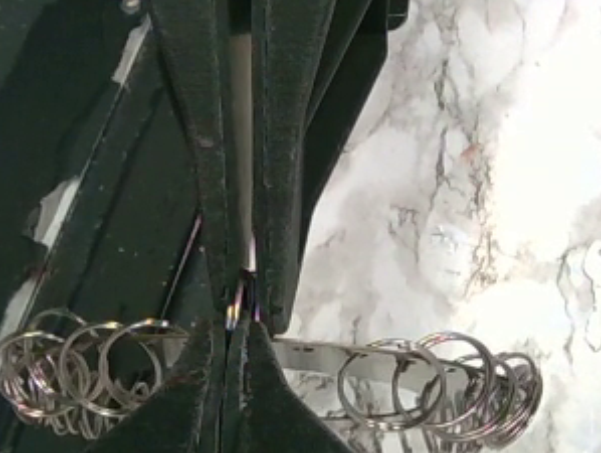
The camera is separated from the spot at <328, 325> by 14.7 inches.
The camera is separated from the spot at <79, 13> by 17.1 inches.
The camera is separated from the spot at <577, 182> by 15.8 inches.
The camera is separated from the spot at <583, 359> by 14.5 inches.
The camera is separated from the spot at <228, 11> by 5.6 inches.
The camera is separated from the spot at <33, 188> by 15.5 inches.
